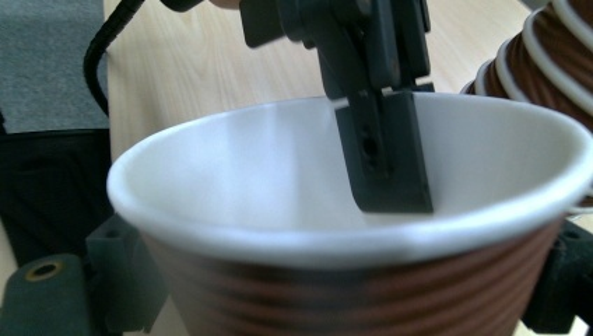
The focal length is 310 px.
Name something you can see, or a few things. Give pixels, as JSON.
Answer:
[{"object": "cup", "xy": [269, 171]}]

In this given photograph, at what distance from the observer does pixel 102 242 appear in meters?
0.064

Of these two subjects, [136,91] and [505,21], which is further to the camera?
[505,21]

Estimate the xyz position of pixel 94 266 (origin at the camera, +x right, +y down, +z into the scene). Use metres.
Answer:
(-0.045, 0.022, 0.067)

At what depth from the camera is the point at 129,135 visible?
0.213 meters

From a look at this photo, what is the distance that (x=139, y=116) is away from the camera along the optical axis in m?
0.223

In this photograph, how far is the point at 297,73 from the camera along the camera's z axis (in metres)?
0.284

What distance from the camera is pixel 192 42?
0.279m

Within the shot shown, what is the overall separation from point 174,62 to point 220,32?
0.061 metres

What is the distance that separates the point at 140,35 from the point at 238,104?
0.374ft

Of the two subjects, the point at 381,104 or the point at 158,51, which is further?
the point at 158,51

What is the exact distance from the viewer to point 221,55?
0.278 m

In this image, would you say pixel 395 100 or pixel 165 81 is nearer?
pixel 395 100

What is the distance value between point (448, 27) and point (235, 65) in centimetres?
29.8

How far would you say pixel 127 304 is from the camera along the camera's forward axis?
0.071 m

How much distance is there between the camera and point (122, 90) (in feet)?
0.765

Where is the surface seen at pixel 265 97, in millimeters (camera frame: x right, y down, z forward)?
(-27, -60, 261)

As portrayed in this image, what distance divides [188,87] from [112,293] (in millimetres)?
208
